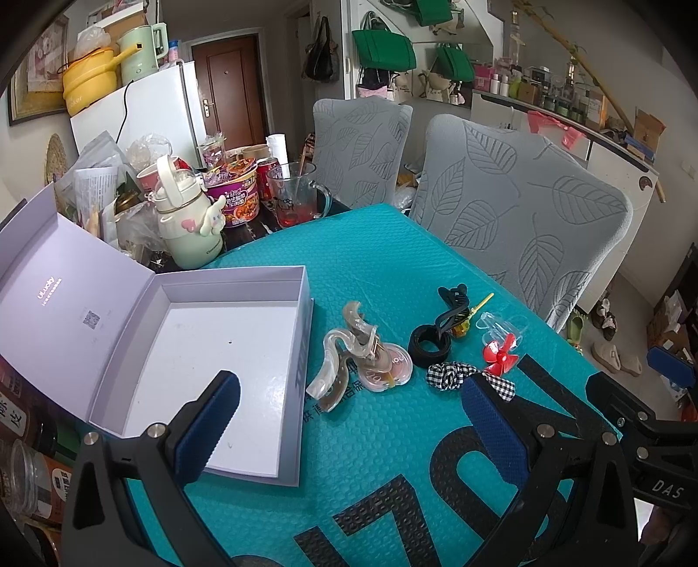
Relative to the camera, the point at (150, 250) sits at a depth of 14.8 in.
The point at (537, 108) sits 33.3 in from the camera.
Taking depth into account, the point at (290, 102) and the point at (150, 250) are 121.6 in apart.
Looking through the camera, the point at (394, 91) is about 60.2 in away.
